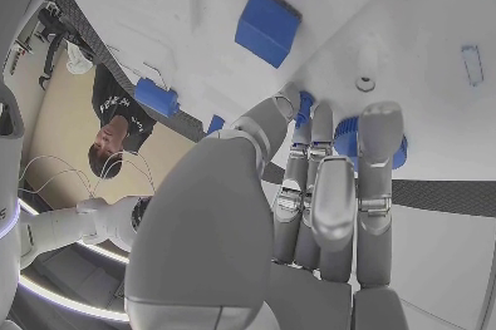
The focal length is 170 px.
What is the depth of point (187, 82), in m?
0.177
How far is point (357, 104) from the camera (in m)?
0.096
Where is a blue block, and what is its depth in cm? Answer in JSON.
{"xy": [265, 26], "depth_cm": 5.4}
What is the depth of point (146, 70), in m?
0.141
